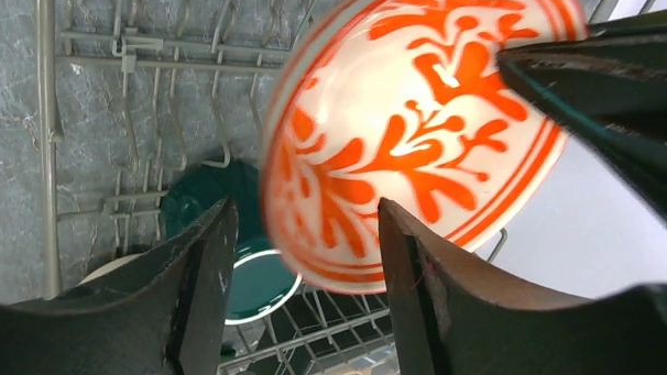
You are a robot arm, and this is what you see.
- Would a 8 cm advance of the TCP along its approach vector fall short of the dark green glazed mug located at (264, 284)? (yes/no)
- No
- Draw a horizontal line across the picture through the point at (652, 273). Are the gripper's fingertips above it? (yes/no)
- Yes
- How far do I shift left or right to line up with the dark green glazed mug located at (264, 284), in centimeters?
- Left: 3.0 cm
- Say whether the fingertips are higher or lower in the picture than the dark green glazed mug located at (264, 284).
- Higher
